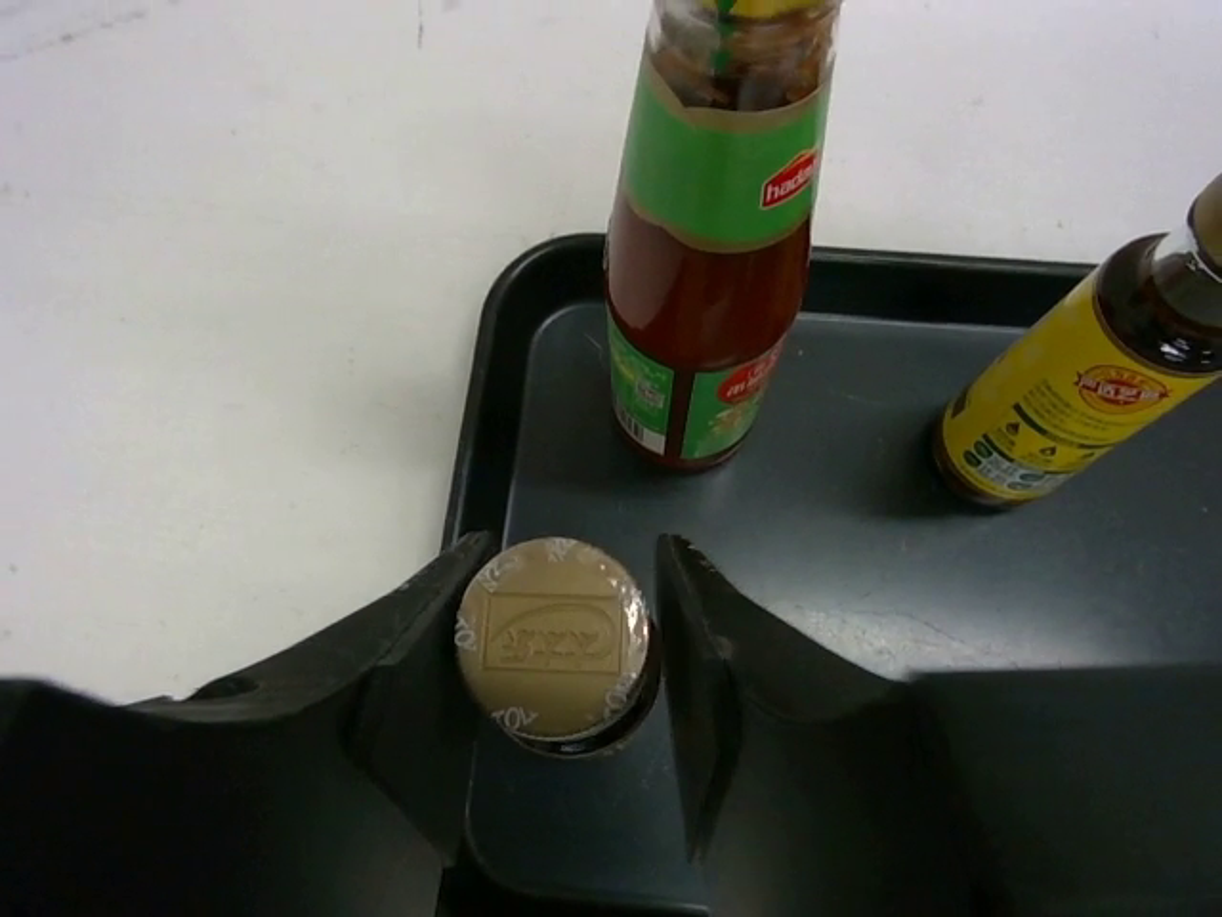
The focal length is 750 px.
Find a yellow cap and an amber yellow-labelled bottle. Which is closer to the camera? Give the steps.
Yellow cap: at (554, 619), depth ≈ 10.7 cm
Amber yellow-labelled bottle: at (1127, 348), depth ≈ 17.1 cm
Compare the depths: 10.7 < 17.1
Closer to the camera: yellow cap
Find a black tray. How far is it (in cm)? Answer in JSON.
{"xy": [833, 524], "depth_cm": 26.4}
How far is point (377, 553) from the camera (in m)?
0.27
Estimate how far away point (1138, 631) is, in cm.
24.7
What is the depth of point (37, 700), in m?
0.04
